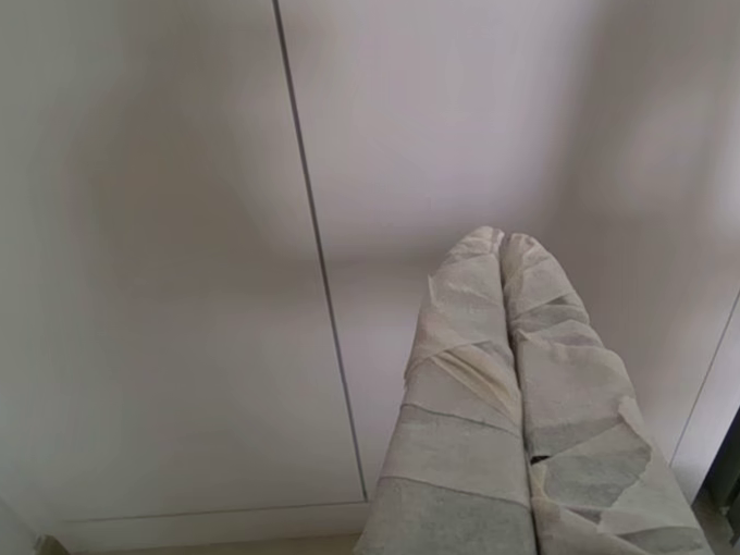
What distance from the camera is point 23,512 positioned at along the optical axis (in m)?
1.041

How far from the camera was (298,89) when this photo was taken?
598mm

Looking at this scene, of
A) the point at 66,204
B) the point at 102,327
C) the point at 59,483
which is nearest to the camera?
the point at 66,204

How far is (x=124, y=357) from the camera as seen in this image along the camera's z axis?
2.697 feet

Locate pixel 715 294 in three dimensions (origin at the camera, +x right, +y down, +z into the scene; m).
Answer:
(0.387, 0.018, 0.780)

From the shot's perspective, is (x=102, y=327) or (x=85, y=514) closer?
(x=102, y=327)

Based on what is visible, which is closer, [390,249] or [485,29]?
[485,29]

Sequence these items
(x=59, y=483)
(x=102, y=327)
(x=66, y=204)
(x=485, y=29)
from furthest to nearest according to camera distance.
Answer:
(x=59, y=483), (x=102, y=327), (x=66, y=204), (x=485, y=29)

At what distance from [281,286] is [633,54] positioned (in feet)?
1.324

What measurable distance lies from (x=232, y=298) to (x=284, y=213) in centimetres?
12.8

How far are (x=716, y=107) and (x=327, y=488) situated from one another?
723mm

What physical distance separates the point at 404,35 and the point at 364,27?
32 mm

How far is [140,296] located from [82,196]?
0.130 metres

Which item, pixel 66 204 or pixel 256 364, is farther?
pixel 256 364

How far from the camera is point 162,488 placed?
1.017m

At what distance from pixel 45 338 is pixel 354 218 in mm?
366

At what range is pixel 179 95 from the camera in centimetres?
60.2

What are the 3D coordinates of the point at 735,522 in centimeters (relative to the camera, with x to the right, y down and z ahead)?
(55.1, 37.2, 103.9)

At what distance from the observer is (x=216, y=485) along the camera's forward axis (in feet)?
3.347

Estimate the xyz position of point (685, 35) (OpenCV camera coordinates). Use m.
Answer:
(0.254, -0.197, 0.568)

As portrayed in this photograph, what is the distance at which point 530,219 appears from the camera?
69.9 centimetres

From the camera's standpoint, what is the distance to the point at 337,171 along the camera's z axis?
25.82 inches

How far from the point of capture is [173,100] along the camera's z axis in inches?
23.81
